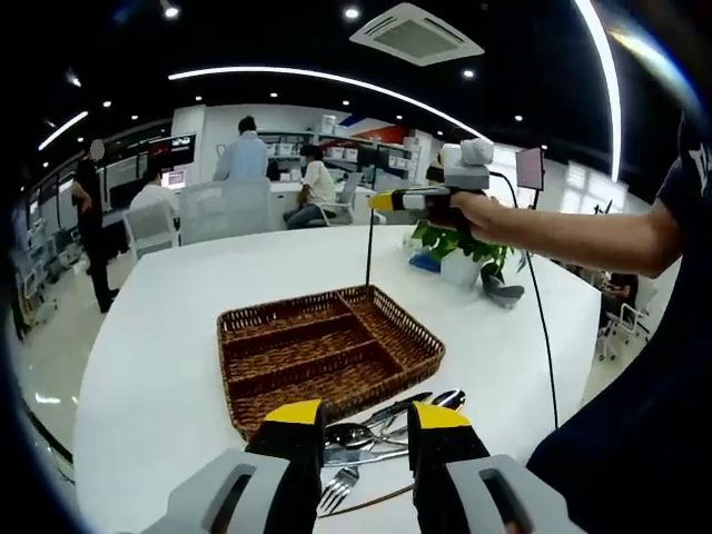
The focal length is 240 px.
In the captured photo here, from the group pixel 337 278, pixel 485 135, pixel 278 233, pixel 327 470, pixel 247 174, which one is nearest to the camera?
pixel 327 470

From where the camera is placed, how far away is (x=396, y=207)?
1.063 ft

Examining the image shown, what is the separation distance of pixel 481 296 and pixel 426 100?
15.527ft

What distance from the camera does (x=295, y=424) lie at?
79 mm

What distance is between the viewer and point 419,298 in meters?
0.622

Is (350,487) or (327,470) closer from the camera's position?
(350,487)

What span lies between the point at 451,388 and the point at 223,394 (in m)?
0.375

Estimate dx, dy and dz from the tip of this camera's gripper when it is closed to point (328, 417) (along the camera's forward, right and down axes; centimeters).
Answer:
(15.2, -5.1, 12.4)

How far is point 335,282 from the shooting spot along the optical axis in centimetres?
64.4

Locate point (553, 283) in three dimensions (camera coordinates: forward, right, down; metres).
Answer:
(0.926, 0.940, -0.019)

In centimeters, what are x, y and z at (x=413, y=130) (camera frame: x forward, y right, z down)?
(488.7, 111.7, -392.0)

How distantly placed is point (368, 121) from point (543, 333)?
18.307ft

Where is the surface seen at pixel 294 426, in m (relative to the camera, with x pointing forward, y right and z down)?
(0.077, -0.029, 0.055)

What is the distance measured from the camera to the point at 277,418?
0.269ft

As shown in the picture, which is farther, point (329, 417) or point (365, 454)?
point (329, 417)

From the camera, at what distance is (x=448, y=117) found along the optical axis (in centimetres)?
365.0

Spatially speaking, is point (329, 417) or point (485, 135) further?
point (485, 135)

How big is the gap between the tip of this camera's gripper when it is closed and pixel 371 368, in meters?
0.272

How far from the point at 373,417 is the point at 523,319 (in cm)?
54.6

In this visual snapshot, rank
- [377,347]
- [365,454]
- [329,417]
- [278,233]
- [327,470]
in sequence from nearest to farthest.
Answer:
[327,470] < [365,454] < [329,417] < [377,347] < [278,233]

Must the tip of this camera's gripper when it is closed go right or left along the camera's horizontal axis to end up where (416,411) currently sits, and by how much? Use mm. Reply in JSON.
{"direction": "right", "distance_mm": 24}

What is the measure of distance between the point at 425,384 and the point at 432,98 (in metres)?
5.037

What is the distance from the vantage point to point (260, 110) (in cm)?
353.3

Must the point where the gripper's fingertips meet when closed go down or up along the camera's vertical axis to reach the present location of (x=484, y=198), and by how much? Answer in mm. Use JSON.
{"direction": "up", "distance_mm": 169}

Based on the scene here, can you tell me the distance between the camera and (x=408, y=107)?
411.0cm

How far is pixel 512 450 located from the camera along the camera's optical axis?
246mm

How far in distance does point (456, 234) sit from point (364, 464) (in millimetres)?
590
